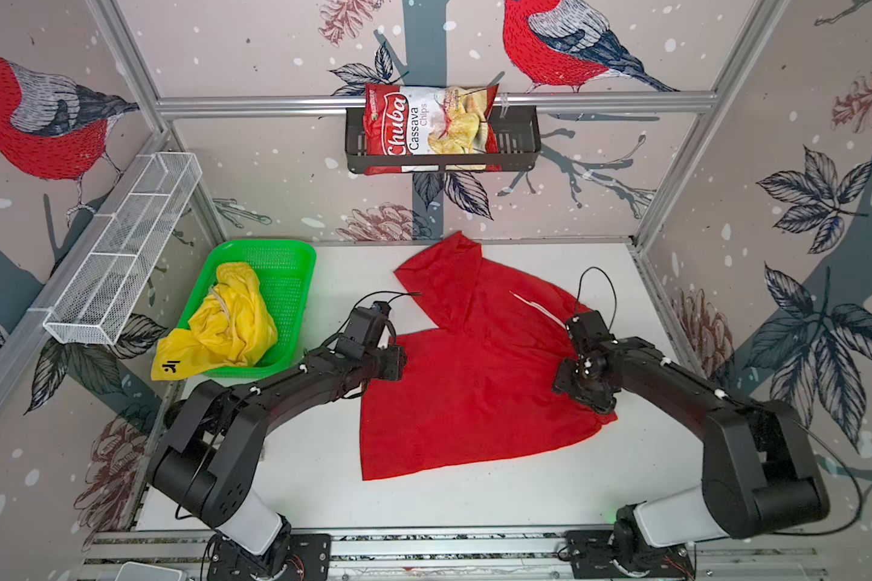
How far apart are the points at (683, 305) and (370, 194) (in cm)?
84.0
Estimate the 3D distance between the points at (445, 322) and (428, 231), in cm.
32.3
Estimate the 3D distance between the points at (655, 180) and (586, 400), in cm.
65.6
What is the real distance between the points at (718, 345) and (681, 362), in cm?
8.3
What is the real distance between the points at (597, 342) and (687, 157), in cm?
60.0
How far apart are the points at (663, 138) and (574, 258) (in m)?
0.357
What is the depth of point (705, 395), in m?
0.511
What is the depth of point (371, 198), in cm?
117.0
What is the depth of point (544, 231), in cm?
126.5
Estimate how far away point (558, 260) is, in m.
1.212
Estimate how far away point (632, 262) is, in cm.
120.4
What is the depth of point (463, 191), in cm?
116.5
